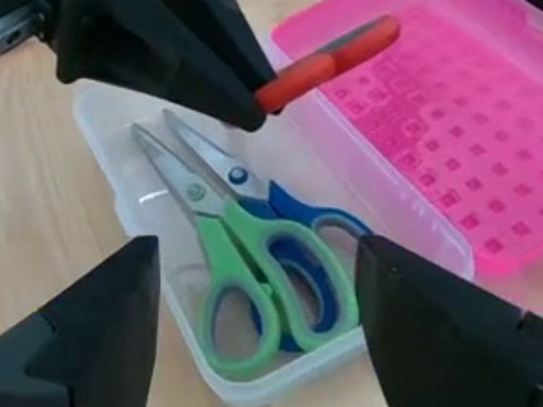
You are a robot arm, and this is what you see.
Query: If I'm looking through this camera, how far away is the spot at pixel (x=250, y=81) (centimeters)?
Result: approx. 21.4 centimeters
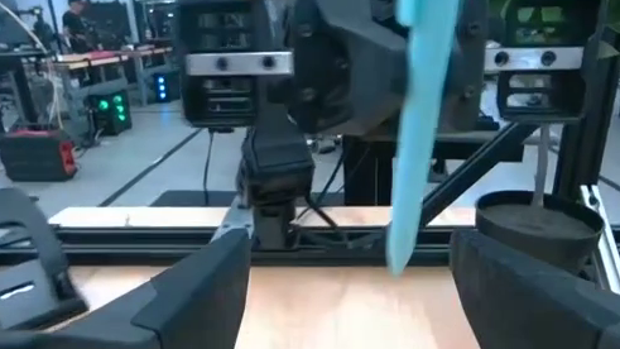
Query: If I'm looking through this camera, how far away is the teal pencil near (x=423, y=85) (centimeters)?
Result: approx. 10.4 centimeters
